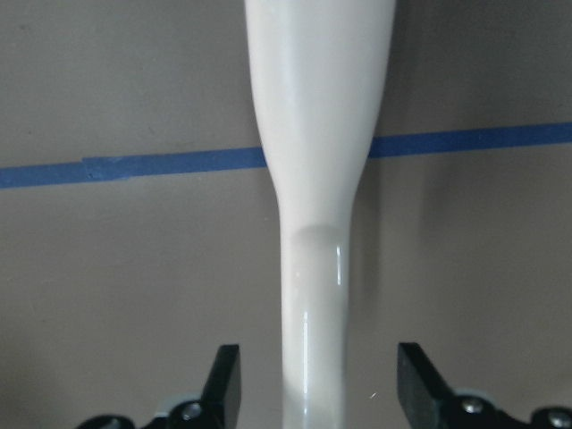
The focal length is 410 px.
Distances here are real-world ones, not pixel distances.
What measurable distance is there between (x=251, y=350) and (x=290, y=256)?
0.135m

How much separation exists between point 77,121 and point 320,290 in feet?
0.390

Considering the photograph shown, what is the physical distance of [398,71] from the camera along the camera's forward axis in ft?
0.534

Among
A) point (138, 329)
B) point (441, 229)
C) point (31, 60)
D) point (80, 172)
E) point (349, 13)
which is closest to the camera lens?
point (349, 13)

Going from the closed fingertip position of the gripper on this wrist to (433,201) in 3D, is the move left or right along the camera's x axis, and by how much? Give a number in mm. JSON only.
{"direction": "right", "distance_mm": 57}

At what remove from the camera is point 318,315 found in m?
0.130

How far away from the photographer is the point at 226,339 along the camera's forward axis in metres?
0.238

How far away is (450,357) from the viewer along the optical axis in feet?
0.850

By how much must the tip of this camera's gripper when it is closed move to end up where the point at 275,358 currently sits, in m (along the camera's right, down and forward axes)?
(-0.020, 0.029, 0.090)

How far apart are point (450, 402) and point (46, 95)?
0.175m

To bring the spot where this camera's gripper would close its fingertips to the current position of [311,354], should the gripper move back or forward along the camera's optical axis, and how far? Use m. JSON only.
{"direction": "back", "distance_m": 0.027}

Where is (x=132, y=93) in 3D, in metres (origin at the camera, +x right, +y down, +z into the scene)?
(-0.062, -0.046, 0.161)

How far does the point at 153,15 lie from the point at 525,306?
0.792 ft

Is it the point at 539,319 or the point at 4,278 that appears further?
the point at 539,319

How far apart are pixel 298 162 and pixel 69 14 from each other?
10.2 cm

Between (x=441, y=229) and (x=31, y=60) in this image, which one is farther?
(x=441, y=229)

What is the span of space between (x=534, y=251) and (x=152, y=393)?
23.9 centimetres

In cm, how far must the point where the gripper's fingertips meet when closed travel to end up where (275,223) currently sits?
6.9

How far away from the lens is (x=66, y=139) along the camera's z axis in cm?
17.0

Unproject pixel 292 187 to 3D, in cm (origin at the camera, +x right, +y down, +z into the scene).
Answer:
(0.0, -0.7, 12.0)

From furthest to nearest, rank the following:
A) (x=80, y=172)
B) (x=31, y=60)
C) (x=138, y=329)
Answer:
(x=138, y=329), (x=80, y=172), (x=31, y=60)

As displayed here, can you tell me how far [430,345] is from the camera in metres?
0.252

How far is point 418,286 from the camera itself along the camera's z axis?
22.5cm

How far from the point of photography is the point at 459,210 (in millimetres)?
200

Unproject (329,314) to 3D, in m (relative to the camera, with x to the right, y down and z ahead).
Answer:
(0.012, 0.032, 0.131)

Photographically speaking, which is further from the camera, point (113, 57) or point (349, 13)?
point (113, 57)

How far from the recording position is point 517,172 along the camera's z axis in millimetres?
191
